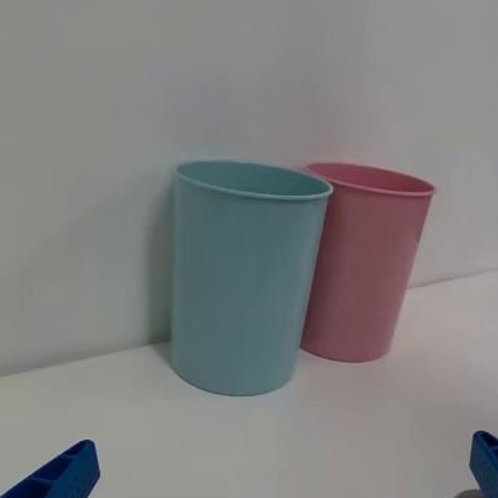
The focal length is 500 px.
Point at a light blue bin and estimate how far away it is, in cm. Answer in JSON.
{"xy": [245, 258], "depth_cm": 47.8}
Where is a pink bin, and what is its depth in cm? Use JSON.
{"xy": [372, 233], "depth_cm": 56.8}
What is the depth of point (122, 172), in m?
0.514
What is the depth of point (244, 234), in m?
0.466
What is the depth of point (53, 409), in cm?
49.1
